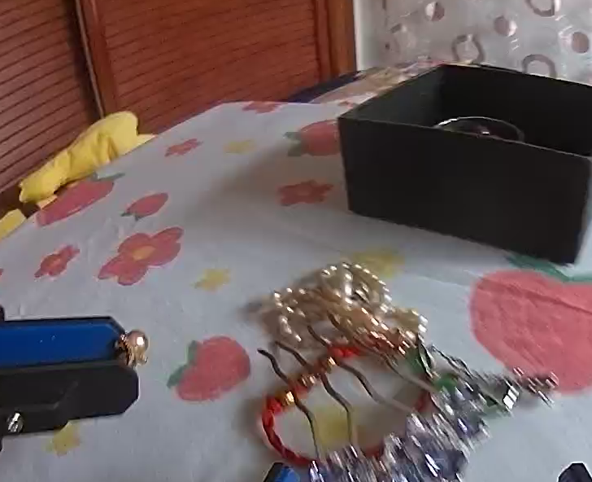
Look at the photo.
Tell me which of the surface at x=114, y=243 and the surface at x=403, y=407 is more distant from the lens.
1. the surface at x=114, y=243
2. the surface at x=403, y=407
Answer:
1.
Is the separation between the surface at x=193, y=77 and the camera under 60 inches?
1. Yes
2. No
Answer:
1.
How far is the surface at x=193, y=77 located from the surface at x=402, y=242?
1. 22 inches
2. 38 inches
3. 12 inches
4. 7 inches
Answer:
2.
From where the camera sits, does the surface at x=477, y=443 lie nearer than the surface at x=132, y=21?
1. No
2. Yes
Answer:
2.
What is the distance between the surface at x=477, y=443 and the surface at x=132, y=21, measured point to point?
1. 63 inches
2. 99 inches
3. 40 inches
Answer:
3.
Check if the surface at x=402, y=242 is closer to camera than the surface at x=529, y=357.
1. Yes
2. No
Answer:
2.
